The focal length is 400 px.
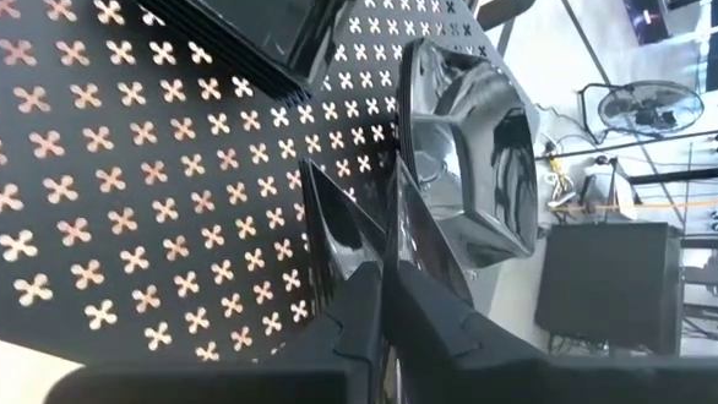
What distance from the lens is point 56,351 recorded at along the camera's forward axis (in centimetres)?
9.6

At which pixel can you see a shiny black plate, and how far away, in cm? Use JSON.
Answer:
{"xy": [471, 152], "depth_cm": 16.9}

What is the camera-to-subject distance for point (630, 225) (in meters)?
1.98

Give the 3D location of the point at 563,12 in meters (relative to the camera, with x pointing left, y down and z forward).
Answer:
(-1.310, -1.215, 2.583)

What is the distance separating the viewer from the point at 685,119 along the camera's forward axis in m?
2.52

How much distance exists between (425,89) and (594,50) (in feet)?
10.96

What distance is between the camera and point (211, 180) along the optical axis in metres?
0.12

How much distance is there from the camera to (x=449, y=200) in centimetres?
16.3

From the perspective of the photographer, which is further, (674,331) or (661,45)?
(661,45)

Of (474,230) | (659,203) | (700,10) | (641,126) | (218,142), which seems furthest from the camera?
(700,10)

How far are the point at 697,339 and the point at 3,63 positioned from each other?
3293 millimetres

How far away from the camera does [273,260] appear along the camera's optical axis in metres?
0.14

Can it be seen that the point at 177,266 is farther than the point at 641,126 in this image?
No

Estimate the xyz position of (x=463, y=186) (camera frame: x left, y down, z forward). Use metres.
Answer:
(-0.043, -0.006, 0.166)

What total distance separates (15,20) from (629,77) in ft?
13.08

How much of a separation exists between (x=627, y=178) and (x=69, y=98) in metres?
3.31

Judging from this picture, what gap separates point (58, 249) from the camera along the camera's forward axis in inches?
3.79

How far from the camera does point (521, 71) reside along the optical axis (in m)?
2.20
